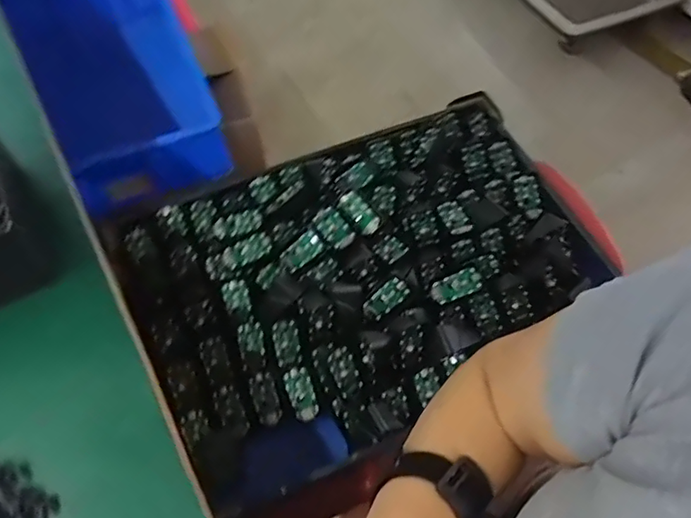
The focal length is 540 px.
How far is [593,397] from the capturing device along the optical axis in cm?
24.4

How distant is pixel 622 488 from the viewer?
215 mm

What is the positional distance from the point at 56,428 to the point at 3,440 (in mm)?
37

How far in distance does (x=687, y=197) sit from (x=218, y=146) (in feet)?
3.861

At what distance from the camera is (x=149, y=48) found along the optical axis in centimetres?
126.4

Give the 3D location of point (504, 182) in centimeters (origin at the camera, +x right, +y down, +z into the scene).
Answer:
(23.3, -11.2, 77.8)

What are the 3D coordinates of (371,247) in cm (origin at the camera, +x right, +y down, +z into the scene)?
(3.7, -1.6, 73.7)

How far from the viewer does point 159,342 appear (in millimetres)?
675

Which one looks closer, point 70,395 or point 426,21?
point 70,395

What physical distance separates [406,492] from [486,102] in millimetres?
675

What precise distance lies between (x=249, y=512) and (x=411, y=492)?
32.1 cm

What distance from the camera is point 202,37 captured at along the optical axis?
1249 millimetres

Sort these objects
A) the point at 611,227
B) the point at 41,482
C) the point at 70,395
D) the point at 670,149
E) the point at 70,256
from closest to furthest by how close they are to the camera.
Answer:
the point at 41,482
the point at 70,395
the point at 70,256
the point at 670,149
the point at 611,227

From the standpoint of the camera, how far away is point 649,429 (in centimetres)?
20.7

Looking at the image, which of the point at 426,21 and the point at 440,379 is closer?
the point at 440,379

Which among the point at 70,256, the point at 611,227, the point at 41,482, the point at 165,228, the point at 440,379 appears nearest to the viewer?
the point at 41,482

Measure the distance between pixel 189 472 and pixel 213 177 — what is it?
2.352ft

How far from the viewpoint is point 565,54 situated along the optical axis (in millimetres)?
1611

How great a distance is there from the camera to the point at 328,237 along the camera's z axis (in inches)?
28.18

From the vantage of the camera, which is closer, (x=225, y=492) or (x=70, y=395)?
(x=70, y=395)

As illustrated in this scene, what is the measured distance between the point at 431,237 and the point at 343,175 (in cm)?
15.3

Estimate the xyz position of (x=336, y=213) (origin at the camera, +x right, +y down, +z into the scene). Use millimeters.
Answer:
(-11, -61, 724)

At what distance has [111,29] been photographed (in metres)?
1.278
